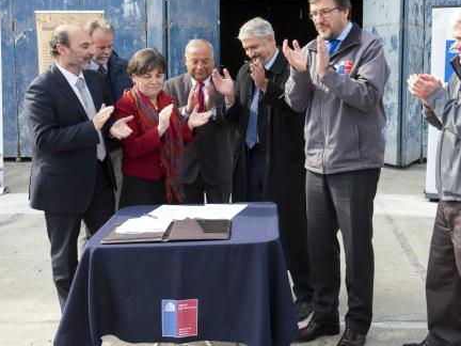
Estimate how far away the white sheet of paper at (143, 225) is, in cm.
237.9
